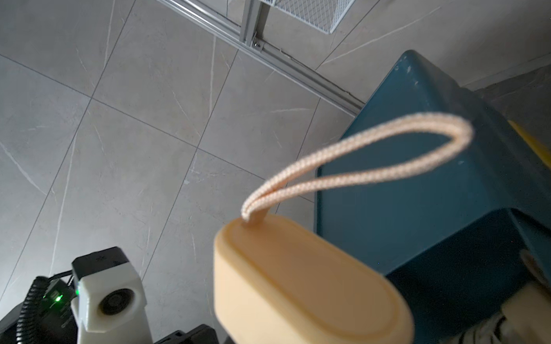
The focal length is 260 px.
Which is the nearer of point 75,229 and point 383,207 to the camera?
point 383,207

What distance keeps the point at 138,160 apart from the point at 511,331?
0.695 metres

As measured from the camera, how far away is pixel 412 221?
0.167 meters

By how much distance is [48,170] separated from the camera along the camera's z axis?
0.611 metres

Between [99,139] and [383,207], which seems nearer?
[383,207]

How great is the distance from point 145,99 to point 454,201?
2.229 ft

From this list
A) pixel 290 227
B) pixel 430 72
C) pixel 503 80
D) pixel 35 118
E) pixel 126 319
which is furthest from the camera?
pixel 35 118

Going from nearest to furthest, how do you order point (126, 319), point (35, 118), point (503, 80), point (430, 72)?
point (126, 319)
point (430, 72)
point (503, 80)
point (35, 118)

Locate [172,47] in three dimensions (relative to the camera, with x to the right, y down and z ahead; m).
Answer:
(-0.246, -0.278, 0.675)

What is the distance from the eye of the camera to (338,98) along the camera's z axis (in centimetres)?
74.5

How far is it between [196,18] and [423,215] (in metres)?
0.698

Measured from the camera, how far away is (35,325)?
0.682 ft

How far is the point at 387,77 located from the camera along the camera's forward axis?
277 mm

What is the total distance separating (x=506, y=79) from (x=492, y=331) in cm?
42.0

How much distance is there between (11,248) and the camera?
0.591 m

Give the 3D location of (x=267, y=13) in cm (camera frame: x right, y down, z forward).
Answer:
(-1.5, -32.4, 60.4)

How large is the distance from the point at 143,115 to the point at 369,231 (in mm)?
616

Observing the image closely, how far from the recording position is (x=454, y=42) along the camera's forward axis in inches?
17.18

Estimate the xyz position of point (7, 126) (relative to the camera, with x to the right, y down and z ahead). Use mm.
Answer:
(-564, -87, 598)

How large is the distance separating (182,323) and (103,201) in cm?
33.5

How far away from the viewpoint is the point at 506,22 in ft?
1.212

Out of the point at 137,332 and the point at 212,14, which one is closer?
the point at 137,332

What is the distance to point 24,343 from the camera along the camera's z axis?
20.1 cm
